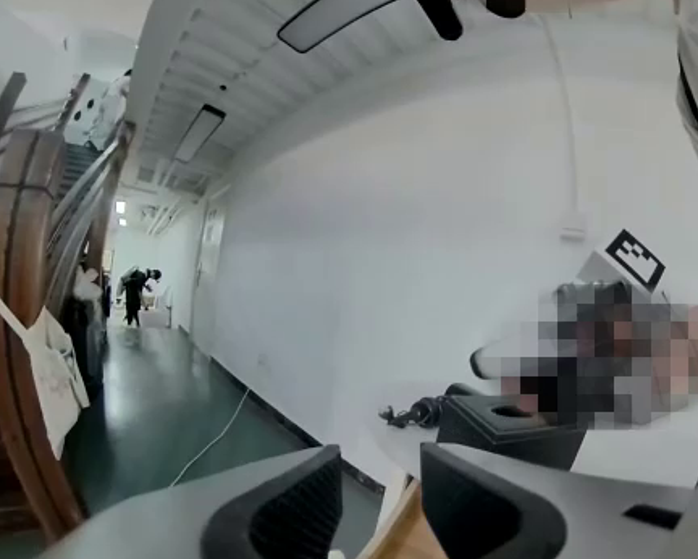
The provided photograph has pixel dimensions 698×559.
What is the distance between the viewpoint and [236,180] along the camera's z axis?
2729 millimetres

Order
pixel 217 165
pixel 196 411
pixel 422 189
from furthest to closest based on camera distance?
1. pixel 217 165
2. pixel 196 411
3. pixel 422 189

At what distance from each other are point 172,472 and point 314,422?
84.8cm

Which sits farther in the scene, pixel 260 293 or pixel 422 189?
pixel 260 293

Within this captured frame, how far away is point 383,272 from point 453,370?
54.3 cm

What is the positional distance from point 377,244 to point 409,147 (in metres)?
0.518

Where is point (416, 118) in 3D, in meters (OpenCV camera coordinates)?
(0.322, -0.845, 1.162)

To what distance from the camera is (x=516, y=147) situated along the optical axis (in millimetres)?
814

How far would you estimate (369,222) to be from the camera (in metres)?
1.250

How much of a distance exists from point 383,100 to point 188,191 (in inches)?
143.86

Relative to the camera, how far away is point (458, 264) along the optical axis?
0.907 meters

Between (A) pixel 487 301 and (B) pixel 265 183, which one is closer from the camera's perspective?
(A) pixel 487 301

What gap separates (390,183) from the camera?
1.203m

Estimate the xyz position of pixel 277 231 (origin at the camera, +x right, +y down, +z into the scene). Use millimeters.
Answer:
(-544, -368, 1864)

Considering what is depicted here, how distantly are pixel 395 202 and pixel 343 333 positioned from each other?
2.311 feet

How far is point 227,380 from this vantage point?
218.8cm

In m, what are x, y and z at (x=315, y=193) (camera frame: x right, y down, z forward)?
(-0.218, -0.567, 1.603)

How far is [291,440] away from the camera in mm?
1367

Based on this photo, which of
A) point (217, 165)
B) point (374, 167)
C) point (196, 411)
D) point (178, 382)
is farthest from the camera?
point (217, 165)

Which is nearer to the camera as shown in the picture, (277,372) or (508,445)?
(508,445)

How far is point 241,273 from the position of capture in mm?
2213

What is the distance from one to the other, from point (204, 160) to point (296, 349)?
2937 millimetres

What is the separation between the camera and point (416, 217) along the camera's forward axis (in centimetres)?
107.2
